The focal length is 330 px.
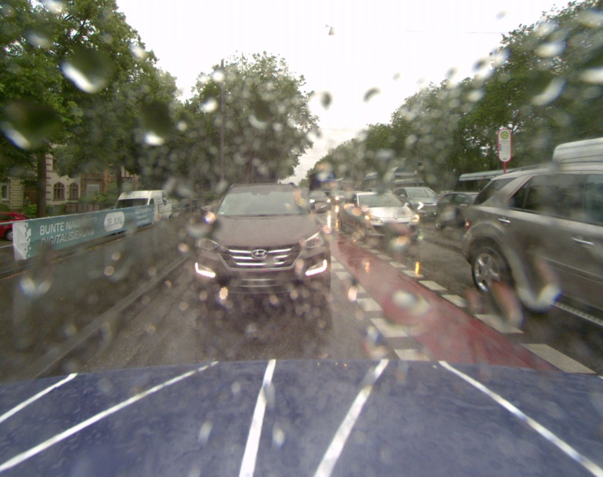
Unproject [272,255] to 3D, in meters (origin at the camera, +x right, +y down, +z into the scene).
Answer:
(-0.38, 0.19, 4.00)

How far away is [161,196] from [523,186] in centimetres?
1917

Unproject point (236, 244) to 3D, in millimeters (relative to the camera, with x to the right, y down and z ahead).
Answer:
(-850, 67, 4206)

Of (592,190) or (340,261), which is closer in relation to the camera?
(592,190)

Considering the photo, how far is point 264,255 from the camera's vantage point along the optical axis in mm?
4055

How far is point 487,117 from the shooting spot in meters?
37.4

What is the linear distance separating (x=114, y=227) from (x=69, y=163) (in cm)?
2266

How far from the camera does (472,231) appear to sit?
5.09 m

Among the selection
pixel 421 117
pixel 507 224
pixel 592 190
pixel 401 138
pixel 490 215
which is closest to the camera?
pixel 592 190

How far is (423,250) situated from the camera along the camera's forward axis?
917 centimetres

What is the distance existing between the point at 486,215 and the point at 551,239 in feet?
3.84

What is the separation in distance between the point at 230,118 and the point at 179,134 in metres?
13.4

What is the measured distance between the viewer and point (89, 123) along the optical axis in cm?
1687

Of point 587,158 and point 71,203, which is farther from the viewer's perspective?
point 71,203

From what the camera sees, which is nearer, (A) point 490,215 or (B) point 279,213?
(A) point 490,215

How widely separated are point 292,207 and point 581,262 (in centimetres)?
388

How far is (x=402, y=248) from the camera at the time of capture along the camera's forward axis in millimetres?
9581

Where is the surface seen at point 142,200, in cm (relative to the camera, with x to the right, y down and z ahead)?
(-896, -214, 1775)

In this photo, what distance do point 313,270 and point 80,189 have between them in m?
51.5

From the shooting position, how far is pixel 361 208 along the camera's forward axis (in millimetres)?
10705

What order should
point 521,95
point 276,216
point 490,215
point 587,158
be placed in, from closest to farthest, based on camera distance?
point 490,215, point 276,216, point 587,158, point 521,95

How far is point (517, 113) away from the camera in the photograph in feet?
146

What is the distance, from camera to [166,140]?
3043 centimetres
